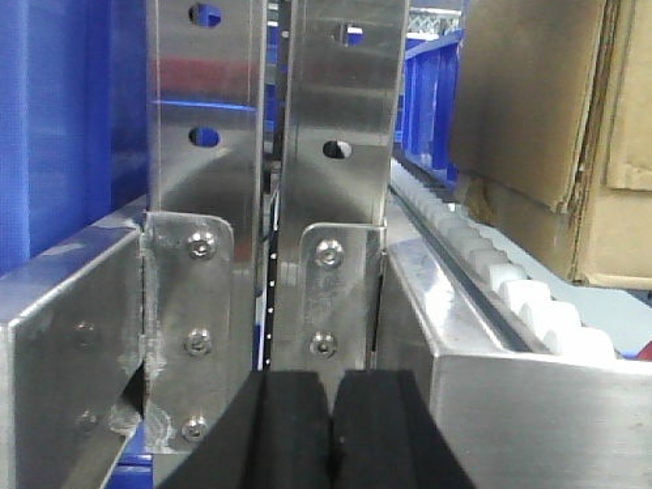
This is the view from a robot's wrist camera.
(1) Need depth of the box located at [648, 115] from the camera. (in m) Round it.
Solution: 0.32 m.
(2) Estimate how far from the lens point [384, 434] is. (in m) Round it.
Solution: 0.08 m.
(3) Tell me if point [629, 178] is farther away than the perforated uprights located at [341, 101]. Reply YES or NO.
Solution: YES.
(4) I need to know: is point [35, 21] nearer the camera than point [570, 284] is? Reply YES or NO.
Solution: YES.
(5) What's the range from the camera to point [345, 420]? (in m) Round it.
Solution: 0.09 m.
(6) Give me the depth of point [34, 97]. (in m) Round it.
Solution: 0.23 m.
